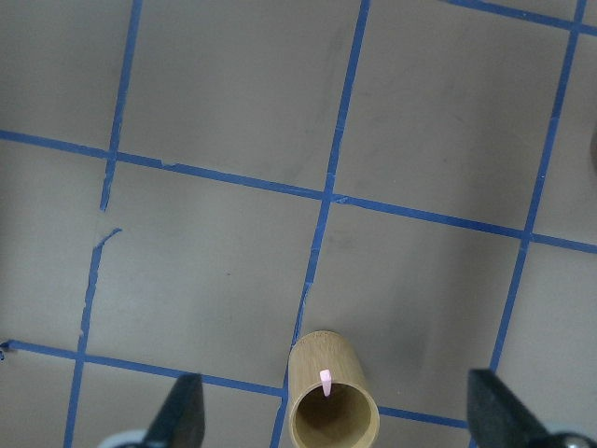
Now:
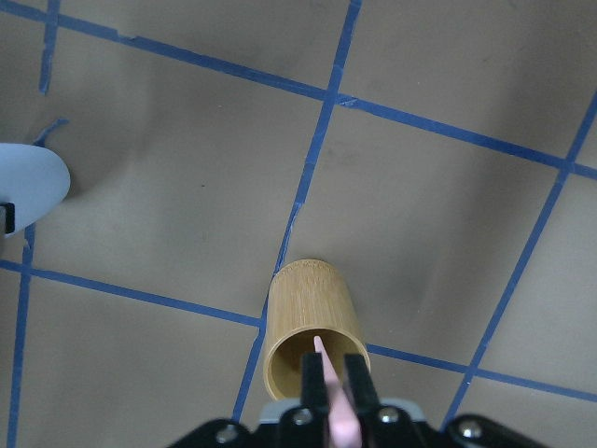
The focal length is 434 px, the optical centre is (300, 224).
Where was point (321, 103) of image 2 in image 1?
[320, 201]
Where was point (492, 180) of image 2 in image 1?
[467, 252]
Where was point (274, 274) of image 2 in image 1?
[292, 347]
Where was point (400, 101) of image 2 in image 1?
[382, 195]
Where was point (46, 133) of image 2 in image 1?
[103, 241]
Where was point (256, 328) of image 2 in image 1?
[279, 397]
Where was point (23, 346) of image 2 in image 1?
[73, 429]
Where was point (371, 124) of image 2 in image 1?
[361, 215]
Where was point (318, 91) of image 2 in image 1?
[317, 193]
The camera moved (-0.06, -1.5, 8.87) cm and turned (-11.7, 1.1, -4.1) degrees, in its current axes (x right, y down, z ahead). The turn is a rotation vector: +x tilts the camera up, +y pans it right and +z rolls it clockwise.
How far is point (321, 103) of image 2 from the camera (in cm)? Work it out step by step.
Same point in image 1: (320, 201)
Lens distortion: small
Without the rotation = (320, 201) rotated by (11.7, -1.1, 4.1) degrees = (317, 111)
Shift in y = 111 - 103 = 8 px, too small to triangulate
Estimated depth ~ 39.0 cm
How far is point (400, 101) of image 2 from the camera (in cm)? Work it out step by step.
Same point in image 1: (382, 195)
Lens distortion: small
Without the rotation = (382, 195) rotated by (11.7, -1.1, 4.1) degrees = (381, 110)
Shift in x = 381 - 400 = -19 px
Pixels from centre = 381 - 300 = 81 px
Depth = (focal length * move right - pixels from centre * move ahead) / shift = (434 * (-0.06) - 81 * 8.87) / (-19) = (-26.04 - 718.47) / (-19) = -744.51 / (-19) = 39.2 cm
